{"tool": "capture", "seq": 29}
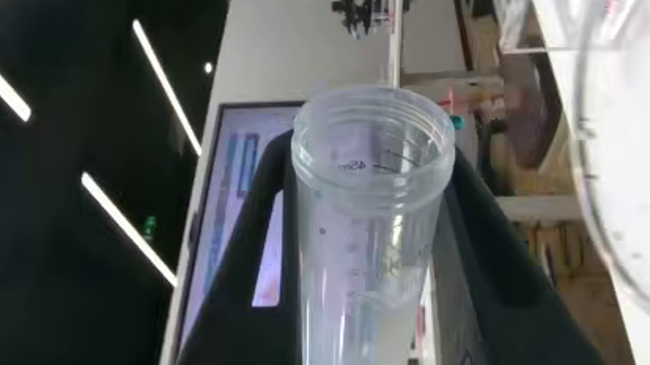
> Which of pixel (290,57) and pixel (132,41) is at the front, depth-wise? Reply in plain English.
Between pixel (290,57) and pixel (132,41), the one closer to the camera is pixel (290,57).
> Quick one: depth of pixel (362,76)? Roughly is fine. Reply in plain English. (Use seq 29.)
Relative to the camera, pixel (362,76) sits at a depth of 13 feet.
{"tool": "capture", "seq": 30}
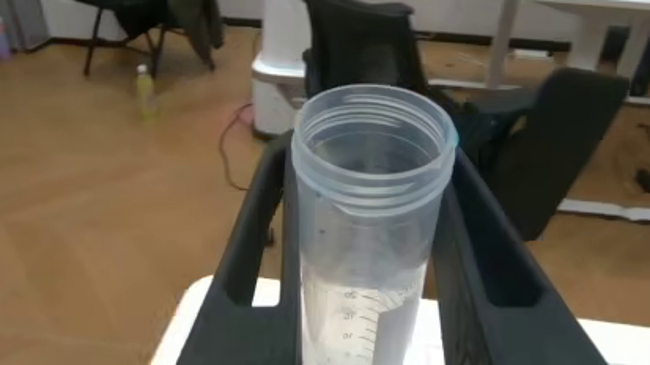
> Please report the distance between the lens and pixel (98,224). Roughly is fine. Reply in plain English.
The z-distance from the camera to pixel (98,224) is 5 feet.
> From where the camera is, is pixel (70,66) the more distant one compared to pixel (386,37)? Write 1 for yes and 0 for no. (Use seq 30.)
1
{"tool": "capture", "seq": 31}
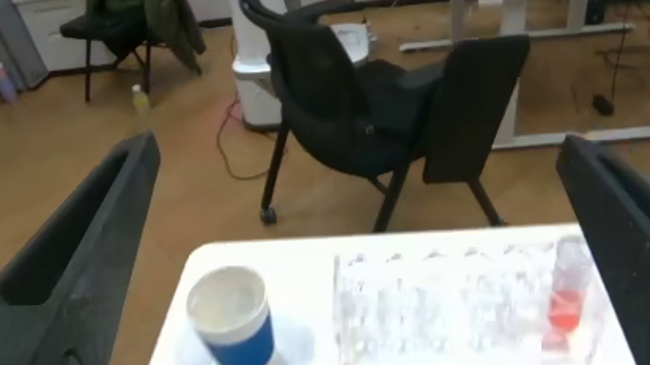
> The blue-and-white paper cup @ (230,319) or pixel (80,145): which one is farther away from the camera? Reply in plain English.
Measured from the camera, the farther of the blue-and-white paper cup @ (230,319) and pixel (80,145) is pixel (80,145).
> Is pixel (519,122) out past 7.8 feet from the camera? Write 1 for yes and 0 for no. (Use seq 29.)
0
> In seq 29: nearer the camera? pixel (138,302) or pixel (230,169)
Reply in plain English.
Pixel (138,302) and pixel (230,169) differ in depth, and the closer of them is pixel (230,169).
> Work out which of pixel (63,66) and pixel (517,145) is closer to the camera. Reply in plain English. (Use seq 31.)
Between pixel (517,145) and pixel (63,66), the nearer to the camera turns out to be pixel (517,145).
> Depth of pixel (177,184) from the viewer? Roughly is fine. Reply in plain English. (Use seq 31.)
The estimated depth of pixel (177,184) from the camera is 7 feet.
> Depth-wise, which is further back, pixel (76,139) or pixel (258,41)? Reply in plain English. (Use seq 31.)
Looking at pixel (76,139) and pixel (258,41), the one further back is pixel (76,139).
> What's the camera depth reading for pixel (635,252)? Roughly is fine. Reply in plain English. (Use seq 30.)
The distance from the camera to pixel (635,252) is 5 feet.
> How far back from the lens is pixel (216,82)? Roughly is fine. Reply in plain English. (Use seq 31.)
The camera sees pixel (216,82) at a depth of 9 feet.
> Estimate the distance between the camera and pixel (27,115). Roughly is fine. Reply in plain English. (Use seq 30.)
Relative to the camera, pixel (27,115) sits at a depth of 7 feet.
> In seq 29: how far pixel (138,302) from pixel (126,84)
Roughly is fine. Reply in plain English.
The 3D distance between pixel (138,302) and pixel (126,84) comes to 8 feet.
